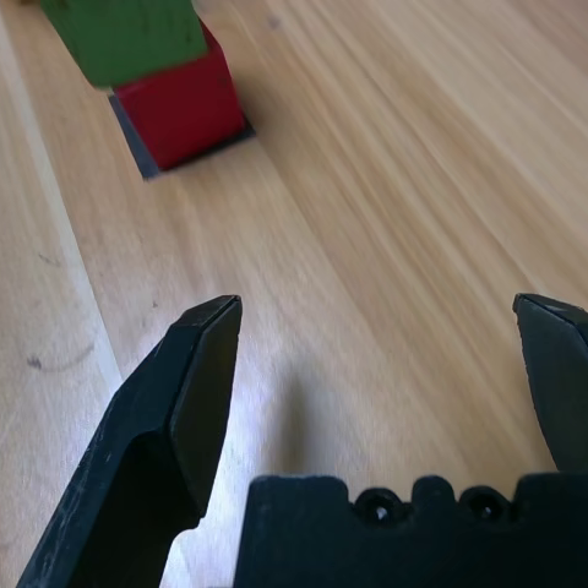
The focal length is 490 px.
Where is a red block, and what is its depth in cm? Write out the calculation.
Position in the image: (183, 109)
Edges: (135, 126), (230, 72)
Size in pixels = √((230 - 135)² + (126 - 72)²) = 109 px
Physical size ≈ 3.9 cm
Distance = focal length × physical size / size in pixels = 490 × 3.9 / 109 = 17.5 cm
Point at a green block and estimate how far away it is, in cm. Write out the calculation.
Position in the image: (120, 42)
Edges: (65, 43), (205, 43)
Size in pixels = 205 - 65 = 140 px
Physical size ≈ 4.2 cm
Distance = focal length × physical size / size in pixels = 490 × 4.2 / 140 = 14.7 cm
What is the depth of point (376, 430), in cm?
14.6
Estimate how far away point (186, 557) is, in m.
0.134
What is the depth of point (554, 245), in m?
0.171
